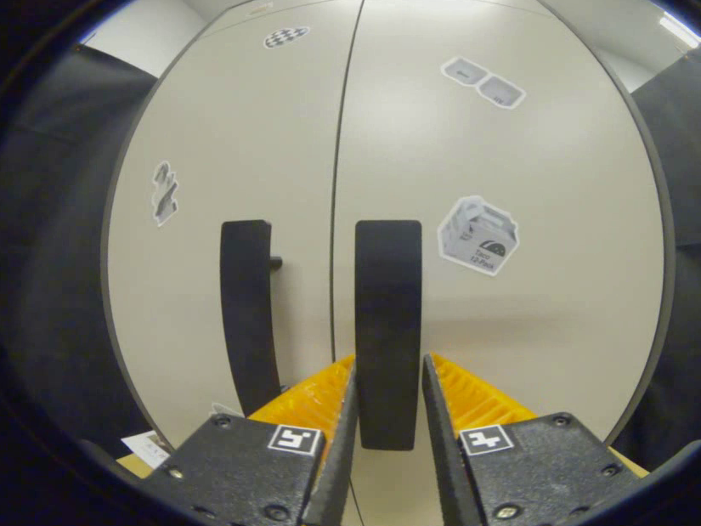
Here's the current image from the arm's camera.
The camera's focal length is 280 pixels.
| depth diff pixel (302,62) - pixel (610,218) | 47mm |
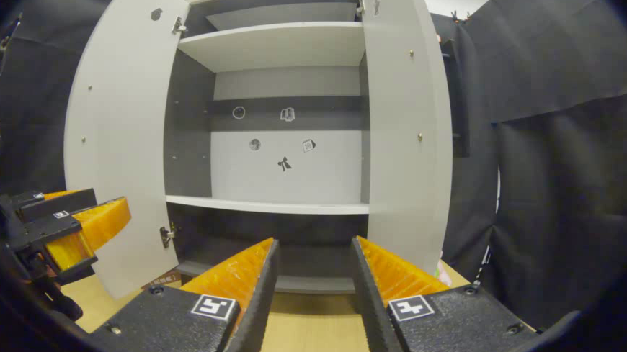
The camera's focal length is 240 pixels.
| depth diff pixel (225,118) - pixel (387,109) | 404mm |
